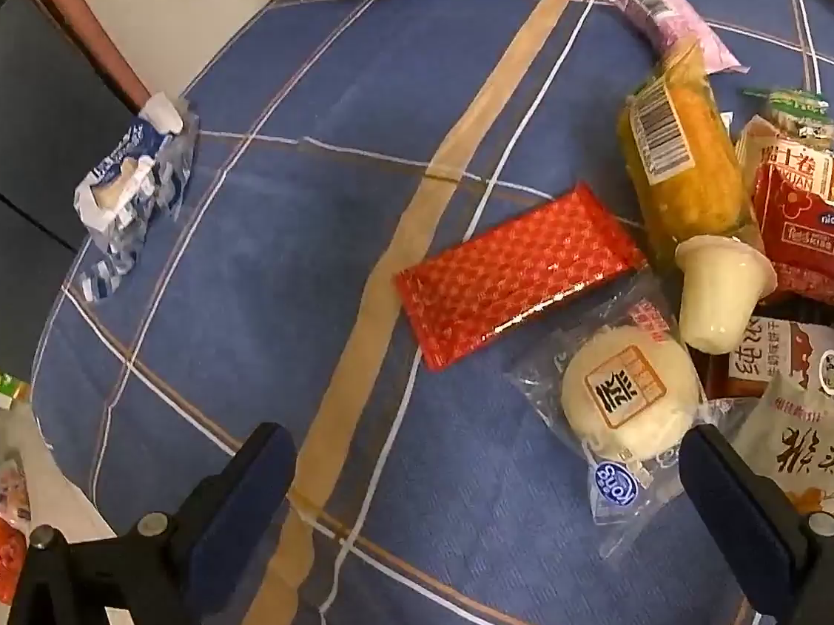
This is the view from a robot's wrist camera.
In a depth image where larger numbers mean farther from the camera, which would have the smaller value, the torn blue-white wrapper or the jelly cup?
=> the jelly cup
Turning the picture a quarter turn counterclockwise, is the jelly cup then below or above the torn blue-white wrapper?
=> above
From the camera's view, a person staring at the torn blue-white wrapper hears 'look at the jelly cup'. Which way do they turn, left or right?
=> right
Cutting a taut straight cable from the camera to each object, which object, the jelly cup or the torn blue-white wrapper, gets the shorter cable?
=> the jelly cup
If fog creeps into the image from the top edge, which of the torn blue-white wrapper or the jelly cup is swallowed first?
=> the torn blue-white wrapper
